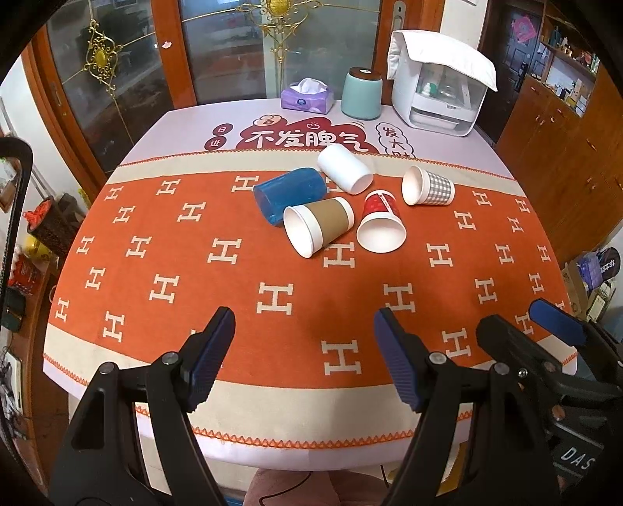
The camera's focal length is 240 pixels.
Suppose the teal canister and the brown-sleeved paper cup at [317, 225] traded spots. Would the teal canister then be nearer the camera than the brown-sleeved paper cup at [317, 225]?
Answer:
Yes
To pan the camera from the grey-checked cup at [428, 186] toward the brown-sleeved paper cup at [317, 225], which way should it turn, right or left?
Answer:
Left
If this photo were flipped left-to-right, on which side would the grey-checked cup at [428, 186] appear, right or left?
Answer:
Left
